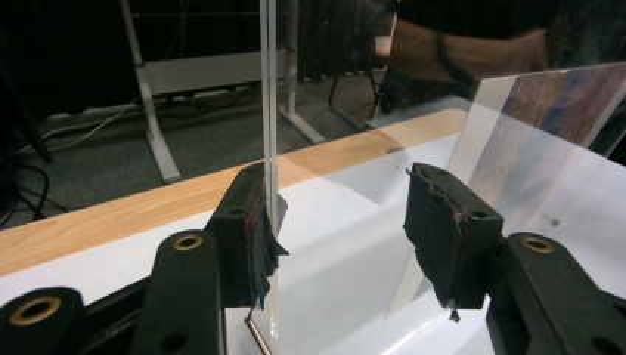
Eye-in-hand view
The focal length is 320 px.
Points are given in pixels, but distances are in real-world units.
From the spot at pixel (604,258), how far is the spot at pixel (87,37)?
2.08 m

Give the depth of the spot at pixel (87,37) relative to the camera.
1.61 m

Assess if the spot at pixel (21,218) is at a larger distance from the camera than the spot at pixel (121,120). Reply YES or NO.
NO

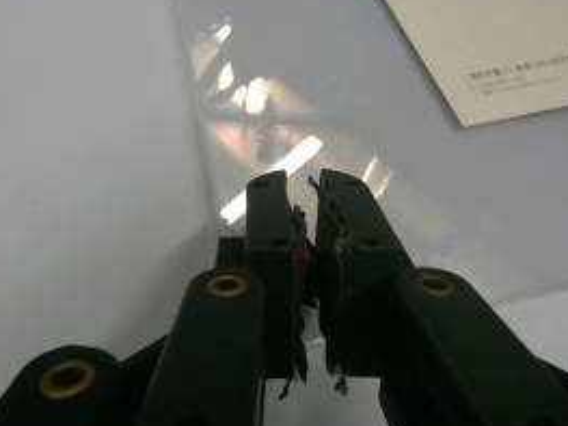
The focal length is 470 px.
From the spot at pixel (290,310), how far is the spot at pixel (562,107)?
0.13 m

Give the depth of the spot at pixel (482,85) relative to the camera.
0.16 m

